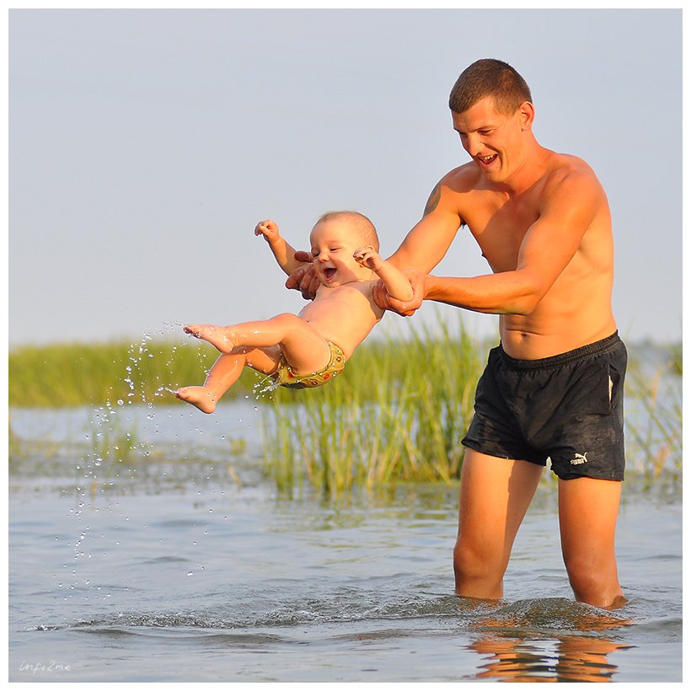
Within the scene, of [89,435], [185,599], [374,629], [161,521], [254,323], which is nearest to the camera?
[254,323]

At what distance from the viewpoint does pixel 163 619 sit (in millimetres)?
10242

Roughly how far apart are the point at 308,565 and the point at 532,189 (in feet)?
15.5

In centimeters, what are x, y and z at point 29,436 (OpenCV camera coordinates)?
(-339, 98, 2467)

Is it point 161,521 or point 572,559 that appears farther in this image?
point 161,521

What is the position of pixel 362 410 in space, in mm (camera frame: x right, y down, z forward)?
(125, 472, 16625)

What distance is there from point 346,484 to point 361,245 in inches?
327

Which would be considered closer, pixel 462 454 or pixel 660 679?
pixel 660 679

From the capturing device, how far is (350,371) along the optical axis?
17.6m

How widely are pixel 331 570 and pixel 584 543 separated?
13.5 feet

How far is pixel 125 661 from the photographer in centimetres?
873

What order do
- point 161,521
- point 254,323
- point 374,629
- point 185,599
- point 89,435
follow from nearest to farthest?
point 254,323 → point 374,629 → point 185,599 → point 161,521 → point 89,435

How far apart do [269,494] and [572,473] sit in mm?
8896

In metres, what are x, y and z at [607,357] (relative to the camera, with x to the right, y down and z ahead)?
(1.04, 0.05, 9.10)

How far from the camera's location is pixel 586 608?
931 centimetres

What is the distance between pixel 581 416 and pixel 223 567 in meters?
4.48

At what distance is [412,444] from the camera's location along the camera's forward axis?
1712cm

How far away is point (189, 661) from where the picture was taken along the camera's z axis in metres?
8.62

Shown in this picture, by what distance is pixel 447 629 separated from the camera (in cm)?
941

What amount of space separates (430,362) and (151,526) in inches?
100

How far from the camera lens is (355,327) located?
8.60m

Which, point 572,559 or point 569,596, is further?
point 569,596

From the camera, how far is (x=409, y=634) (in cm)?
935
